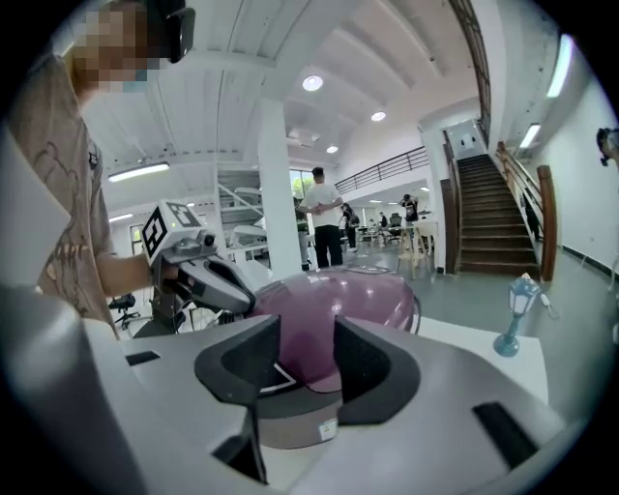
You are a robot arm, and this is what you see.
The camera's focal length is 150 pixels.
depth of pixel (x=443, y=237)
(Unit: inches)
63.5 inches.
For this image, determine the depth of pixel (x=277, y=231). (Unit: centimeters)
136.4 centimeters.
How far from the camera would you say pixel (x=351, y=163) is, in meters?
7.051 meters.
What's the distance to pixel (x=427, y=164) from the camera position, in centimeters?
426.9 centimeters.
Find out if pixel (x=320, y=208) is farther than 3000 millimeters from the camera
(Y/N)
N.
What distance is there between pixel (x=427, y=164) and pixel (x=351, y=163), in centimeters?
381.9 centimeters.
